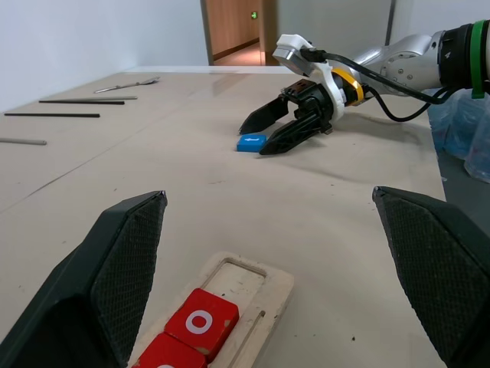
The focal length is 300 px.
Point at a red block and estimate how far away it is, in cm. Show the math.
Pixel: (203, 323)
Opposite edges: (188, 344), (220, 298)
Span in the image = √((220 − 188)² + (344 − 298)²) = 56 px
Physical span ≈ 2.9 cm
Distance = focal length × physical span / span in the image = 300 × 2.9 / 56 = 15.5 cm
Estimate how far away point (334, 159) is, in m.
0.338
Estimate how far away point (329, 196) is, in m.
0.279
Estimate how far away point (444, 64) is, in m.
0.308
